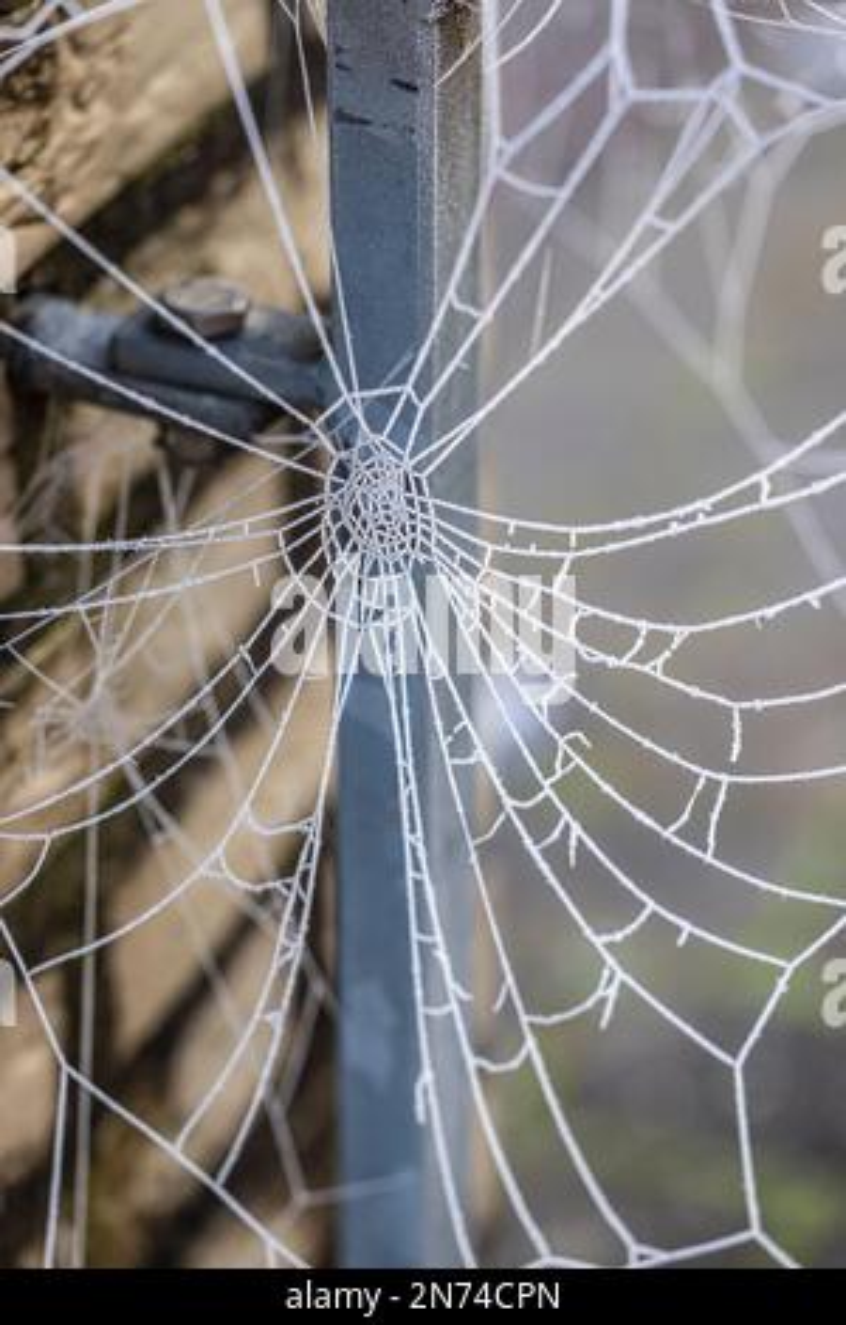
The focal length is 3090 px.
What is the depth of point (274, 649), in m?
0.678
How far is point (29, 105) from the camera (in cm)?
64.6
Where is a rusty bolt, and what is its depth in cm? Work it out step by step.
Pixel: (210, 305)
Edges: (162, 297), (249, 314)
Size in the image = √((249 − 162)² + (314 − 297)²) = 89 px
Real size ≈ 1.9 cm
Distance from the camera = focal length × real size ÷ size in the image = 3090 × 1.9 ÷ 89 = 66.0 cm
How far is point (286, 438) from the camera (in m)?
0.661
